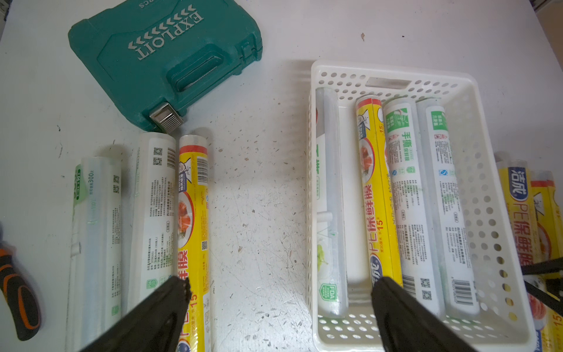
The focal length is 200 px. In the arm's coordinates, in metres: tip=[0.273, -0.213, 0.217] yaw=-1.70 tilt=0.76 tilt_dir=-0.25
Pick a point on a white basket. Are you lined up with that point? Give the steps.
White basket: pixel (501, 330)
Going straight down, the gripper lands at: (265, 252)
Offset right in the image ~ 0.278 m
Offset up in the image ~ -0.081 m
Image right, in the arm's axes = (cos(yaw), sin(yaw)) = (cos(-1.70), sin(-1.70)) = (-0.129, -0.992)
Image up, in the arm's axes = (-sin(yaw), cos(yaw)) = (0.992, -0.129)
Move = offset right * image right + offset up * image up = 0.278 * (-0.129, -0.992) + (-0.081) * (0.992, -0.129) = (-0.116, -0.265) m
New position = tip + move = (0.273, -0.213) + (-0.116, -0.265) = (0.157, -0.478) m
Distance to move = sqrt((-0.116)**2 + (-0.265)**2) = 0.289 m
Lined up (within 0.02 m)? 0.289 >= 0.02, so no
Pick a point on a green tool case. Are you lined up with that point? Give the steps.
Green tool case: pixel (157, 50)
Going straight down, the gripper lands at: (265, 252)
Offset right in the image ~ -0.170 m
Offset up in the image ~ 0.274 m
Image right, in the arm's axes = (cos(yaw), sin(yaw)) = (cos(-1.70), sin(-1.70)) = (-0.129, -0.992)
Image up, in the arm's axes = (-sin(yaw), cos(yaw)) = (0.992, -0.129)
Move = offset right * image right + offset up * image up = -0.170 * (-0.129, -0.992) + 0.274 * (0.992, -0.129) = (0.294, 0.133) m
New position = tip + move = (0.273, -0.213) + (0.294, 0.133) = (0.567, -0.080) m
Distance to move = sqrt(0.294**2 + 0.133**2) = 0.323 m
Lined up (within 0.02 m)? 0.323 >= 0.02, so no
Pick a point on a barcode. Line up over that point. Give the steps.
Barcode: pixel (462, 287)
Going straight down, the gripper lands at: (265, 252)
Offset right in the image ~ 0.257 m
Offset up in the image ~ -0.041 m
Image right, in the arm's axes = (cos(yaw), sin(yaw)) = (cos(-1.70), sin(-1.70)) = (-0.129, -0.992)
Image up, in the arm's axes = (-sin(yaw), cos(yaw)) = (0.992, -0.129)
Move = offset right * image right + offset up * image up = 0.257 * (-0.129, -0.992) + (-0.041) * (0.992, -0.129) = (-0.074, -0.250) m
New position = tip + move = (0.273, -0.213) + (-0.074, -0.250) = (0.199, -0.463) m
Distance to move = sqrt((-0.074)**2 + (-0.250)**2) = 0.261 m
Lined up to begin with (within 0.02 m)? 0.261 >= 0.02, so no
